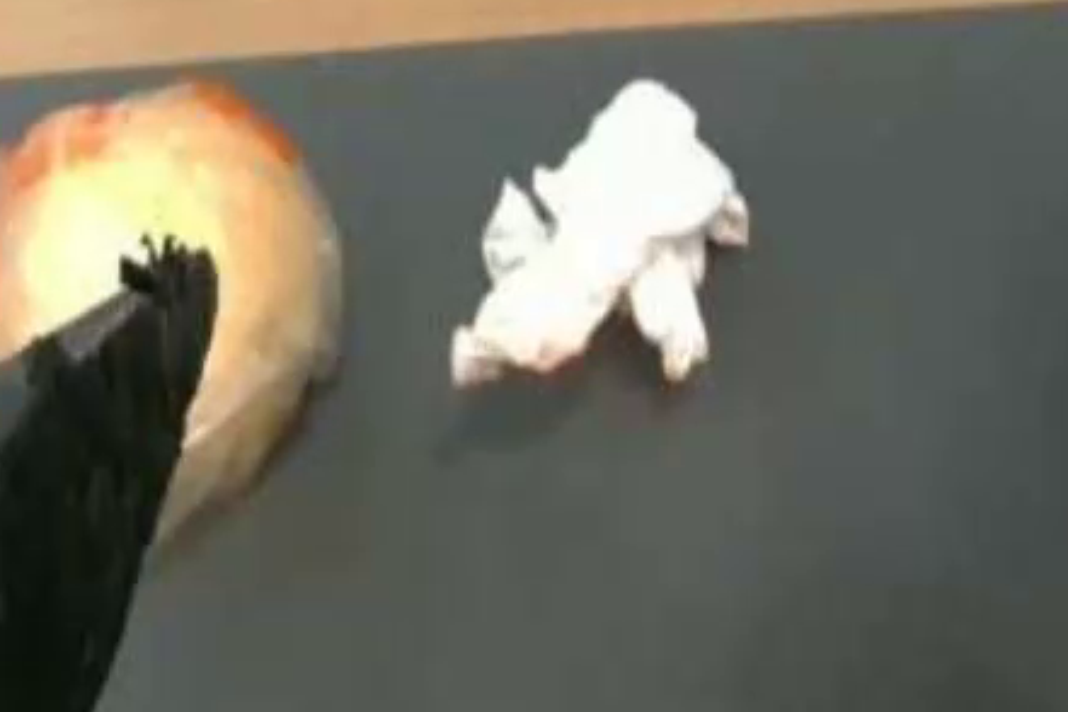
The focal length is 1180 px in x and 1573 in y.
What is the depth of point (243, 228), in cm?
25.7
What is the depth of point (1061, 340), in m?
0.260
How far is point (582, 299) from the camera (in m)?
0.248
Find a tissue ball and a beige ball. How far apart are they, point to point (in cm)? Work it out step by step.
Tissue ball: pixel (604, 233), depth ≈ 25.5 cm
Beige ball: pixel (253, 255), depth ≈ 25.6 cm
Difference in the image plane ≈ 7.6 cm
Depth difference = 25.6 − 25.5 = 0.1 cm
Total distance = √(difference in the image plane² + depth difference²) = √(7.6² + 0.1²) = 7.6 cm
